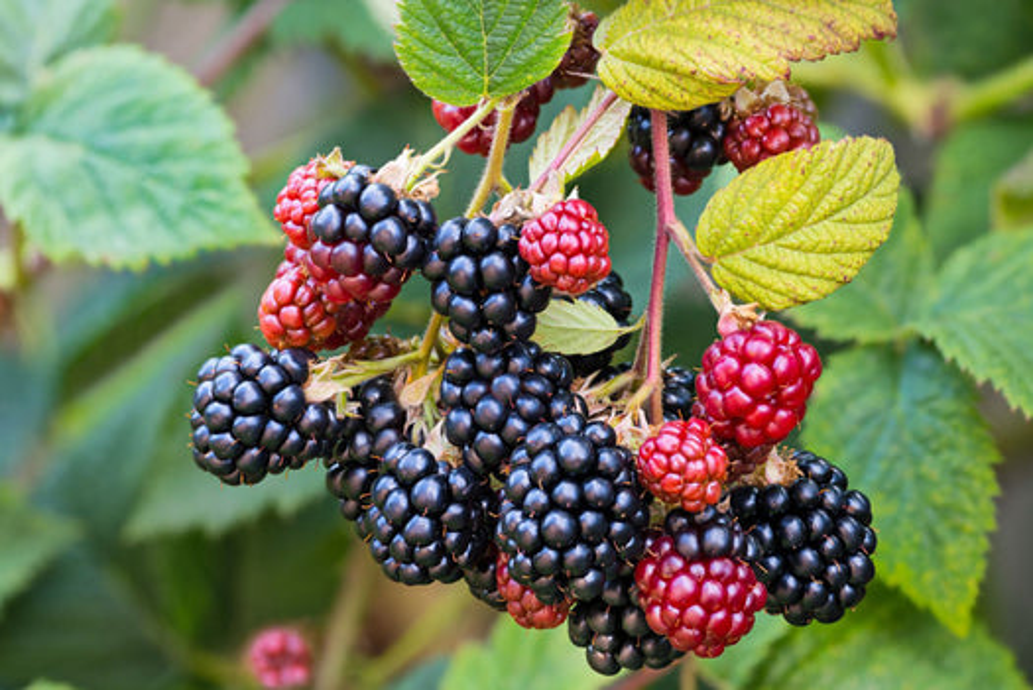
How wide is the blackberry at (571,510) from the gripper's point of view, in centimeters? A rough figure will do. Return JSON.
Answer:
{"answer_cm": 2}
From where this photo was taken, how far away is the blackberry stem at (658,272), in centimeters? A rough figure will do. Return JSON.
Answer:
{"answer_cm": 22}
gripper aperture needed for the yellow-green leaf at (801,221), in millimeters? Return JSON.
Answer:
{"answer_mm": 21}
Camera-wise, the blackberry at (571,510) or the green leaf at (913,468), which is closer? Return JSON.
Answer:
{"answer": "blackberry"}
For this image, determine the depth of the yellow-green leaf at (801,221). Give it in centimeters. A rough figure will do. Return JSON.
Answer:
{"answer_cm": 21}
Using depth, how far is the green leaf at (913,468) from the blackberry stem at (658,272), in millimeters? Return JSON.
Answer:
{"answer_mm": 84}
